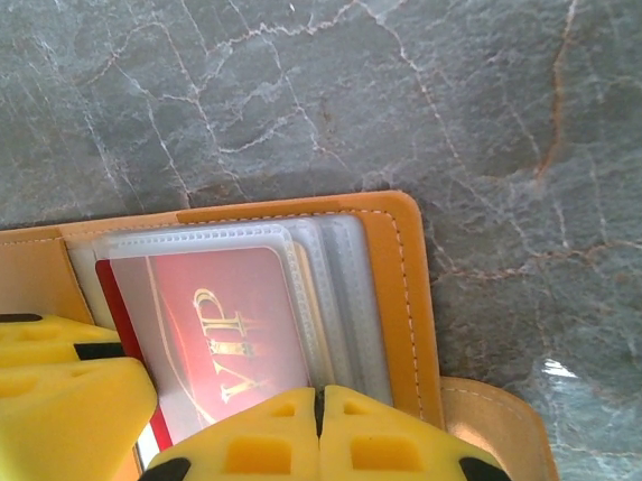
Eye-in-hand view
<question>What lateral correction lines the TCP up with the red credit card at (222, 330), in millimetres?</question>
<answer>23 mm to the left.</answer>
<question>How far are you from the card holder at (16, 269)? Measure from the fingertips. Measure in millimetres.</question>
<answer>The gap is 109 mm.</answer>
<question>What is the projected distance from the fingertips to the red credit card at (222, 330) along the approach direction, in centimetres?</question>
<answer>Approximately 1.1 cm.</answer>
